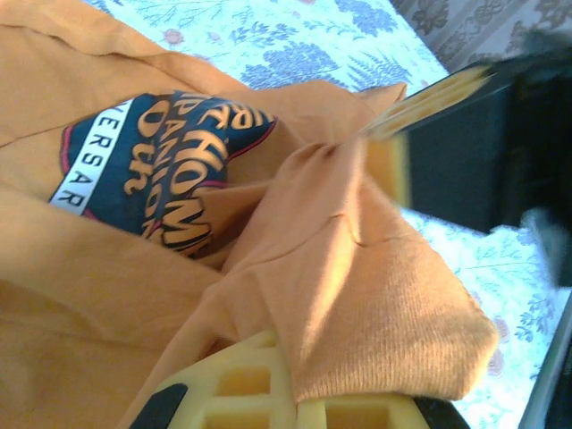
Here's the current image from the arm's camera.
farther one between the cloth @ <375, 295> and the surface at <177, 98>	The surface at <177, 98>
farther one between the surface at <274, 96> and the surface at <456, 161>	The surface at <274, 96>
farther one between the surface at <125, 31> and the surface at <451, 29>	The surface at <451, 29>
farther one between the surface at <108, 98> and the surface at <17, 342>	The surface at <108, 98>
